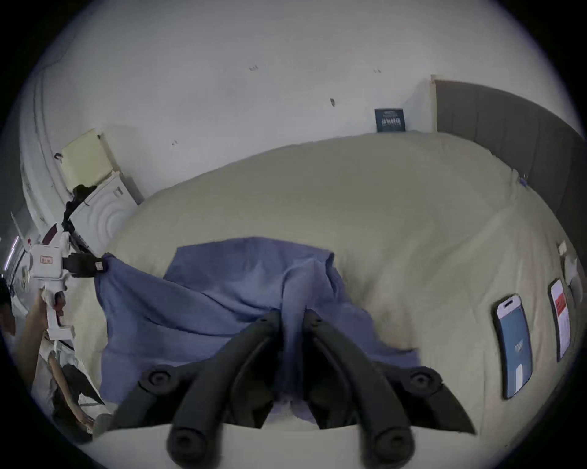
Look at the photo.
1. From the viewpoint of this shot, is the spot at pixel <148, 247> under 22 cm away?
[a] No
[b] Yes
a
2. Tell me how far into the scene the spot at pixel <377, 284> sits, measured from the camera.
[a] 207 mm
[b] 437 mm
a
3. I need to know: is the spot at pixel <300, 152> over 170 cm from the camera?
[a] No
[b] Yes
a
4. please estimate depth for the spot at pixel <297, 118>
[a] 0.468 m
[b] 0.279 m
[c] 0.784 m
c
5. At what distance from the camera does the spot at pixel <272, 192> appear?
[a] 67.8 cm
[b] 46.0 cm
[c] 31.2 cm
b
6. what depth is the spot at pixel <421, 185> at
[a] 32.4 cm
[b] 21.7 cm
a
